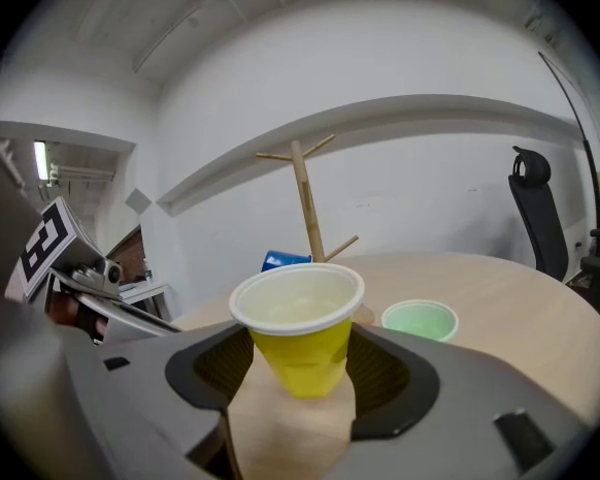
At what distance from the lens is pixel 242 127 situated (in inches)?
30.07

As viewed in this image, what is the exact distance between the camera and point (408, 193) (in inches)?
27.28

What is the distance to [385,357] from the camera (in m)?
0.061

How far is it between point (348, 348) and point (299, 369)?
0.038m

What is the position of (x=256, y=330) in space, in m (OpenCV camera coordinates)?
(-0.024, 0.050, 0.078)

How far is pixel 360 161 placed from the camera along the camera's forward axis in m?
0.749

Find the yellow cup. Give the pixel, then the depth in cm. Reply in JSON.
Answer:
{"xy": [299, 327], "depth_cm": 7.0}

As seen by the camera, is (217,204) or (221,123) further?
(217,204)

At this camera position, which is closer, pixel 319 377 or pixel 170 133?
pixel 319 377

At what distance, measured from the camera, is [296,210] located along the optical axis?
878 mm

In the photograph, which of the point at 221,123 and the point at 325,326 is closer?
the point at 325,326

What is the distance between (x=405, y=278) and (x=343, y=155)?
0.689m

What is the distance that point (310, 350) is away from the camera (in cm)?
7.8

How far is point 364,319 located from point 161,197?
164.2cm

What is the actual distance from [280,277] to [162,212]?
164.9 cm

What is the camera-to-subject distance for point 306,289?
111mm

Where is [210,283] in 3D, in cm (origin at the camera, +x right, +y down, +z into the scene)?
(-72.9, 35.5, 114.7)

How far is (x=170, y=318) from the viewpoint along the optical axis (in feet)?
3.286
